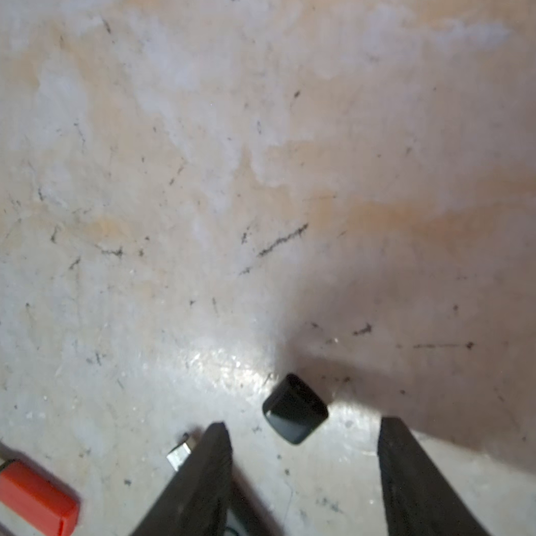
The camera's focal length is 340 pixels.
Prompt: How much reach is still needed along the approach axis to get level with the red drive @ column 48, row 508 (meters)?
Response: About 0.024m.

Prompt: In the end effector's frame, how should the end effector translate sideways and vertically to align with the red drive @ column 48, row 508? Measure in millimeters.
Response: 111mm left and 71mm down.

